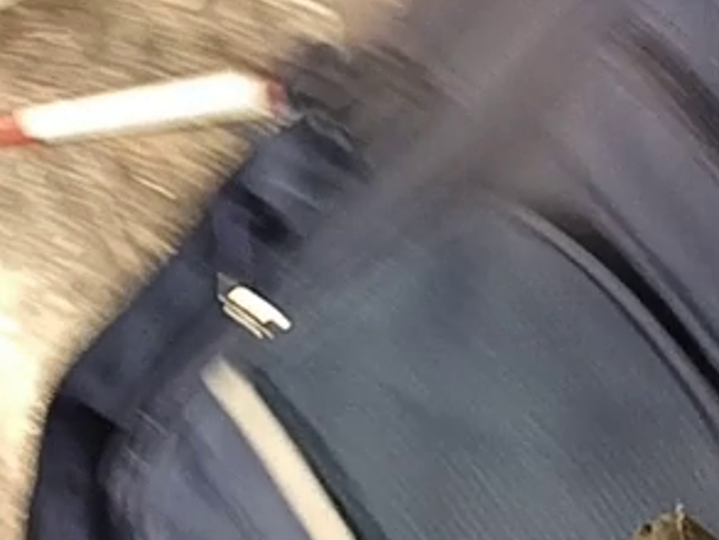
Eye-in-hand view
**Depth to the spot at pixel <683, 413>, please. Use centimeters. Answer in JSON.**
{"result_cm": 20.4}

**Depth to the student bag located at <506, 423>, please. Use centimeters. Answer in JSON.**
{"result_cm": 21.7}

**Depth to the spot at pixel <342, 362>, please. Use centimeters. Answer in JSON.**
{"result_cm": 22.7}

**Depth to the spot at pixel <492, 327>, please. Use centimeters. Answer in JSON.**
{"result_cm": 21.8}

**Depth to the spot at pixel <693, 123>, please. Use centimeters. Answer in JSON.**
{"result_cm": 20.7}

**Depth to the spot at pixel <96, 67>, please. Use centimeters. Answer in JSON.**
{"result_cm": 29.9}

